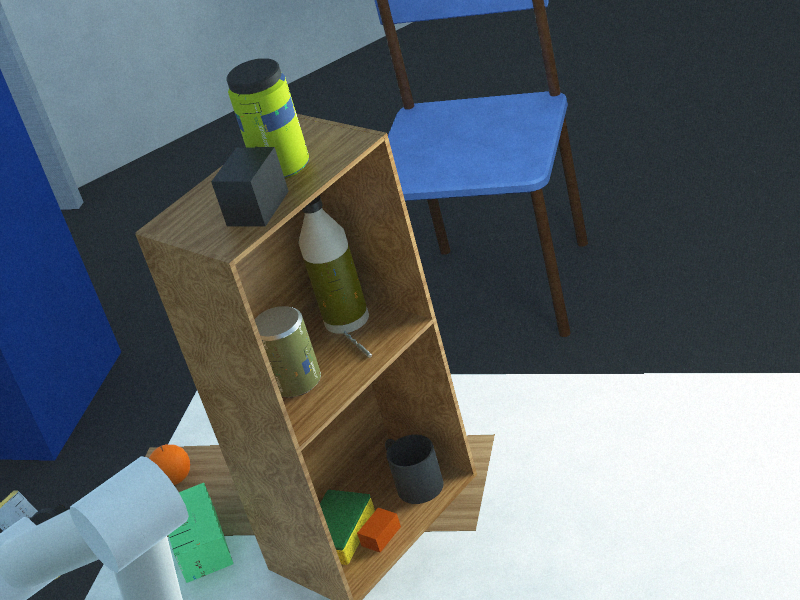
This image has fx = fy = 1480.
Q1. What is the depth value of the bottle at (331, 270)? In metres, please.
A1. 2.08 m

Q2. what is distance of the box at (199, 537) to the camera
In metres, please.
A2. 2.25 m

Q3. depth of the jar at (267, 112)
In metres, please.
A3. 1.85 m

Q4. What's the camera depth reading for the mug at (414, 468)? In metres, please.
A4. 2.24 m

